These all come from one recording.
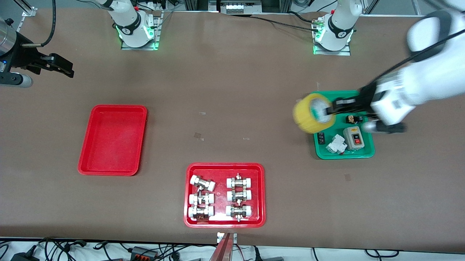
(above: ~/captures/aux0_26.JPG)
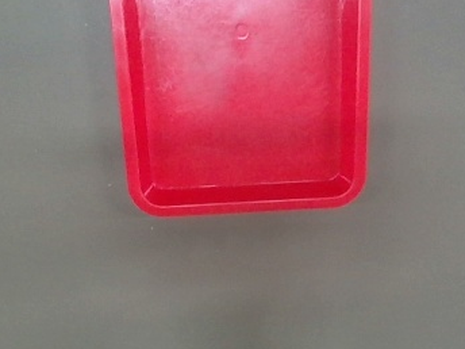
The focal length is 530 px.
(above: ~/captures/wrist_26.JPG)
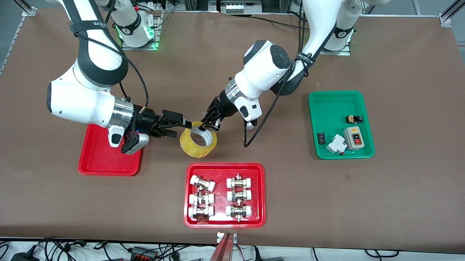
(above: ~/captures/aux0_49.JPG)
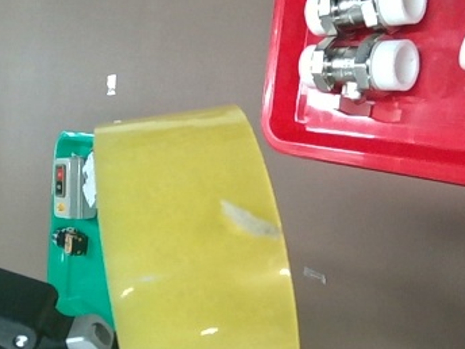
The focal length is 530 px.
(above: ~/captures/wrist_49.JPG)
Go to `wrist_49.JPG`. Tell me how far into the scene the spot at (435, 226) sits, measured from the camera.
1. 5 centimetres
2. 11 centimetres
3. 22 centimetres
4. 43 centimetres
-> 4
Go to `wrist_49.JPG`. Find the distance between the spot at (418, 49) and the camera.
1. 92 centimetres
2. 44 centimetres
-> 2
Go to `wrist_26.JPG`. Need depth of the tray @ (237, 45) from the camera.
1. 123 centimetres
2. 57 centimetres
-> 2
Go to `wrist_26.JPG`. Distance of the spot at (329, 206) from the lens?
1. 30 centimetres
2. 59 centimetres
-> 2
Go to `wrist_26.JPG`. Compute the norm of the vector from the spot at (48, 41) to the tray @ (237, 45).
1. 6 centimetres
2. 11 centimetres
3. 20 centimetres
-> 3
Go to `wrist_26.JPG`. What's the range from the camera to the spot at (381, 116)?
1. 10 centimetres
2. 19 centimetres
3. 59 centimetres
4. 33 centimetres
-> 3
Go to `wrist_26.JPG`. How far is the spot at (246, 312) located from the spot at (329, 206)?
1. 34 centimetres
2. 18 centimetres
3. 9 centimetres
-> 2
